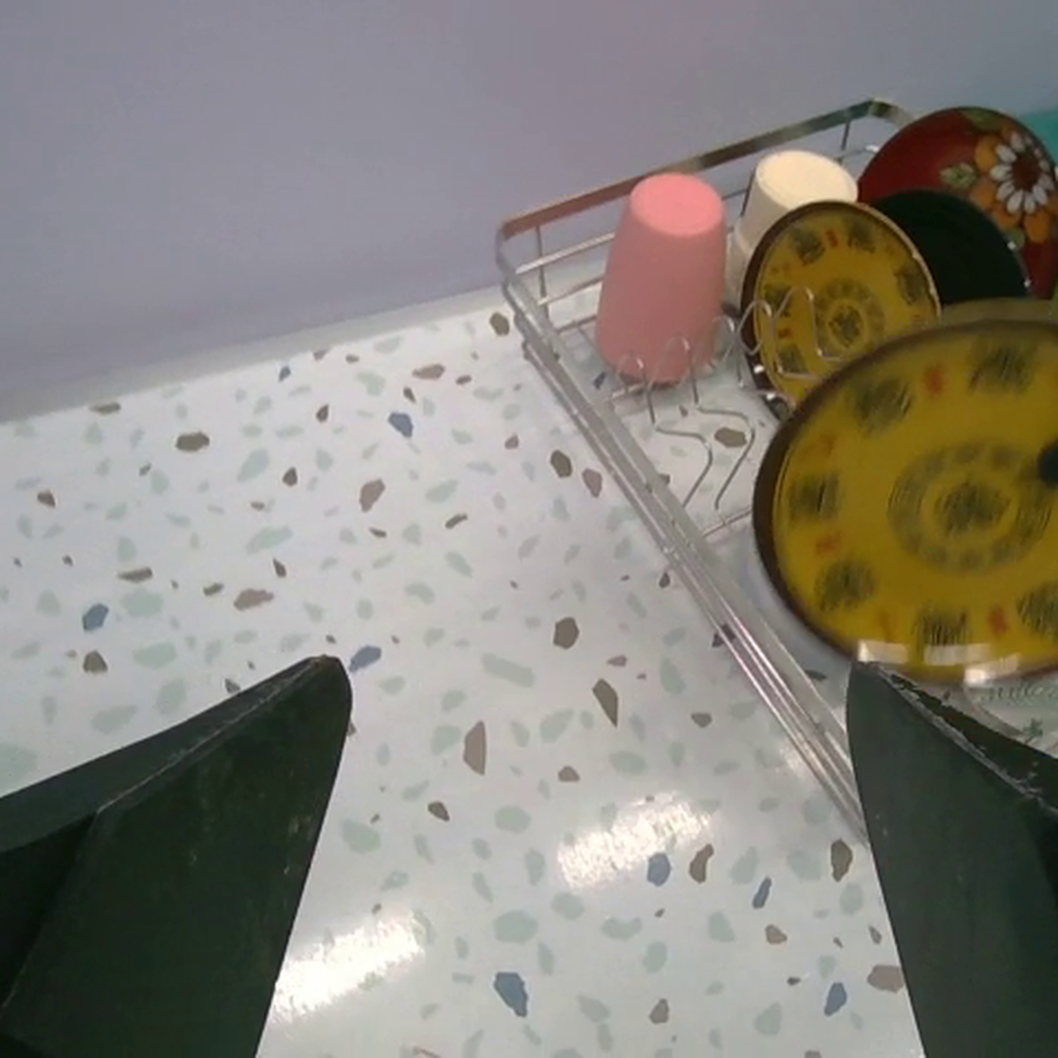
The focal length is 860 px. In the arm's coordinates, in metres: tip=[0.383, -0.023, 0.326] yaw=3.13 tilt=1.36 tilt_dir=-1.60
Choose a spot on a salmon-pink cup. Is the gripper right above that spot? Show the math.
Salmon-pink cup: at (664, 274)
Where the gripper would land: (558, 902)
Offset right in the picture ≈ 0.043 m
Offset up in the picture ≈ 0.309 m
Picture right, in the arm's axes = (cos(yaw), sin(yaw)) = (cos(3.13), sin(3.13)) = (-1.000, 0.012)
Picture up, in the arm's axes = (-sin(yaw), cos(yaw)) = (-0.012, -1.000)
Move = offset right · picture right + offset up · picture up = 0.043 · (-1.000, 0.012) + 0.309 · (-0.012, -1.000) = (-0.047, -0.308) m
Goal = tip + move = (0.383, -0.023) + (-0.047, -0.308) = (0.336, -0.331) m
Distance to move = √((-0.047)² + (-0.308)²) = 0.312 m
Lined up (within 0.02 m)? 0.312 ≥ 0.02, so no
